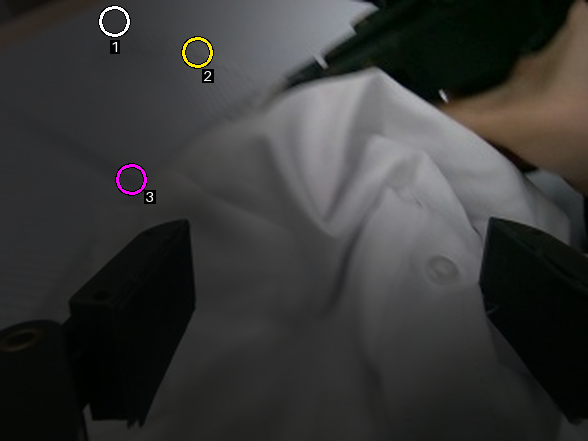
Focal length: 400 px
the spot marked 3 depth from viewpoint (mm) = 266
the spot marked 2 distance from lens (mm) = 362
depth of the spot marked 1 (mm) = 408
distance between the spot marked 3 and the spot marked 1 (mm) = 239
